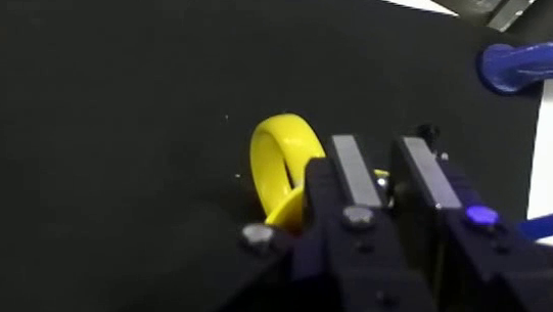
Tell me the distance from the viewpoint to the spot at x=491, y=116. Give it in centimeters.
38.2 cm.

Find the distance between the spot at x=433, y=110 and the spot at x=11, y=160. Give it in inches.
Around 8.6 in.

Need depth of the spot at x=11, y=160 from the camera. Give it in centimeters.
Approximately 33.4 cm.

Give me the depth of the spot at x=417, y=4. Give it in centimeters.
Depth: 39.8 cm.

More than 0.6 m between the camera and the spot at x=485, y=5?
yes

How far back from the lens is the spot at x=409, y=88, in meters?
That's 0.380 m.

